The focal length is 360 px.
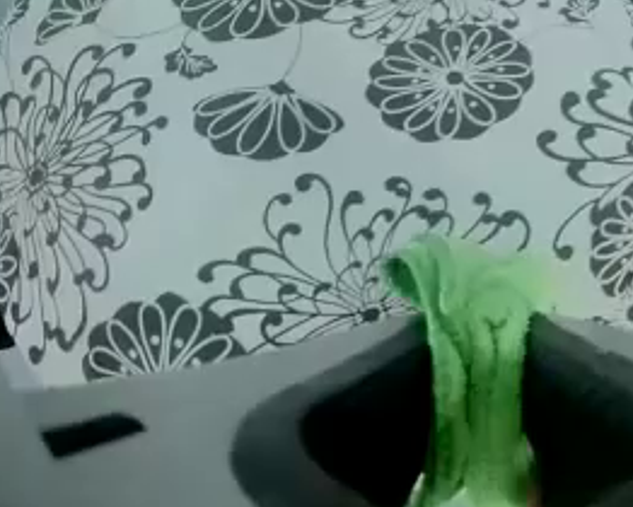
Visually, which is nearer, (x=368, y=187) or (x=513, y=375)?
(x=513, y=375)

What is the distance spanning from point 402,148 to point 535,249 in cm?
7.9

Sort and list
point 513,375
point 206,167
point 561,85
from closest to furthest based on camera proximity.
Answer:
point 513,375
point 561,85
point 206,167

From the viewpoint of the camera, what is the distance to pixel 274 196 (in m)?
0.181

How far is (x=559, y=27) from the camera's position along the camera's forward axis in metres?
0.137

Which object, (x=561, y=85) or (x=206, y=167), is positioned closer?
(x=561, y=85)

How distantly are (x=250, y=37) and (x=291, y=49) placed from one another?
0.025 meters

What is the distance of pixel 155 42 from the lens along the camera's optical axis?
0.194 metres

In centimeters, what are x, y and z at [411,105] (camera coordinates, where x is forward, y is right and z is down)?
(16.6, 4.3, -7.1)

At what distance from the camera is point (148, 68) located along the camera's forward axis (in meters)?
0.194

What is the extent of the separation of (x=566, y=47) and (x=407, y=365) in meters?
0.173

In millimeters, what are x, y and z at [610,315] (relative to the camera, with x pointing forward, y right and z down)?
(141, 132, 39)

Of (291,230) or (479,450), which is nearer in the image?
(479,450)

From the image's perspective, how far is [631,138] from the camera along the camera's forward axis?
126 millimetres

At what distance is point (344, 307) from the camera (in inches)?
6.88

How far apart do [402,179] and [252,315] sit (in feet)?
0.302

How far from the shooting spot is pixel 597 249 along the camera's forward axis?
13.7 centimetres

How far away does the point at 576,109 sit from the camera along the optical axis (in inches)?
5.32

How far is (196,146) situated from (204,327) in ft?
0.276

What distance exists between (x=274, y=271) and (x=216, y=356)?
1.89 inches

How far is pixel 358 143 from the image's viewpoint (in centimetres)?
17.2

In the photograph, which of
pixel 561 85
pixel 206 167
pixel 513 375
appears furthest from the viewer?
pixel 206 167

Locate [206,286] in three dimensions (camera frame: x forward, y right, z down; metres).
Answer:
(0.187, -0.051, 0.016)
